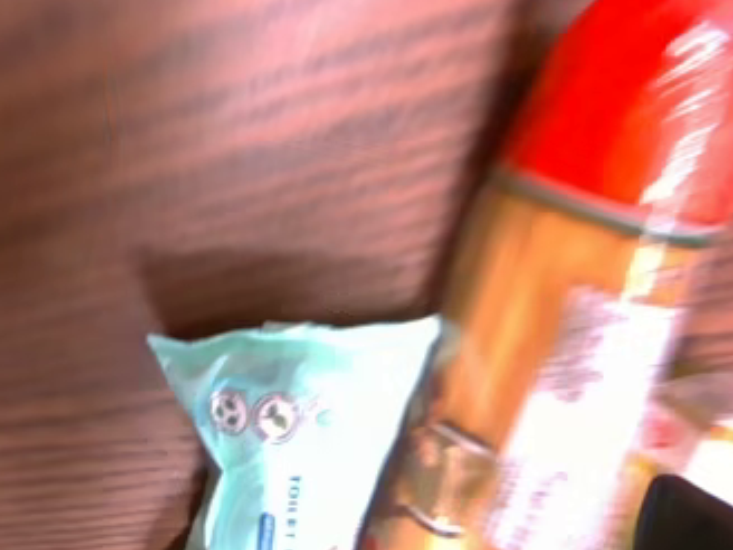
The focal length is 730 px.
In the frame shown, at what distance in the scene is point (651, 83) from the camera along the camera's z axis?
17.9 cm

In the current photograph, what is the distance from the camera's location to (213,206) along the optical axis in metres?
0.217

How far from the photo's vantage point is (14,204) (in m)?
0.202

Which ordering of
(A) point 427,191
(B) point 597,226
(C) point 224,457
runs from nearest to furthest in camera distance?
(B) point 597,226
(C) point 224,457
(A) point 427,191

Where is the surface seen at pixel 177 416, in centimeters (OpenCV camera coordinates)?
(-6.3, 4.7, 23.5)

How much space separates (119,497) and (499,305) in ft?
0.462

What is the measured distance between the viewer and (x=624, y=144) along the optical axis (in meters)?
0.184

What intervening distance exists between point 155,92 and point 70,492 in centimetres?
13.6

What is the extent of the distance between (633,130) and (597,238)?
0.027 m

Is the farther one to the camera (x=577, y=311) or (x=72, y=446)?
(x=72, y=446)

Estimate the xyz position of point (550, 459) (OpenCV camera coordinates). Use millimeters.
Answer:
(48, 49, 205)

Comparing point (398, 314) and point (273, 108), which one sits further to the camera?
point (398, 314)

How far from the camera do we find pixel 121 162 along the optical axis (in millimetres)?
206

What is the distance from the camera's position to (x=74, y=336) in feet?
0.715

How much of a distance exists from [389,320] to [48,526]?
0.136 meters

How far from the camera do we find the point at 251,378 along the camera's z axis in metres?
0.209

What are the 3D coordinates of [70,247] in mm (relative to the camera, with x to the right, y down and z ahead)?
(-90, -8, 210)

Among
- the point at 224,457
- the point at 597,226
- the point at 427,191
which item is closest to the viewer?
the point at 597,226

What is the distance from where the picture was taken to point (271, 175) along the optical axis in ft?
0.716

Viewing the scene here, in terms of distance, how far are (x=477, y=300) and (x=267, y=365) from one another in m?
0.063

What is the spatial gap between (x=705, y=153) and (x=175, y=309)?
0.150 metres

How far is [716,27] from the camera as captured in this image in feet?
0.575

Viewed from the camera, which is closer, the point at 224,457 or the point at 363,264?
the point at 224,457
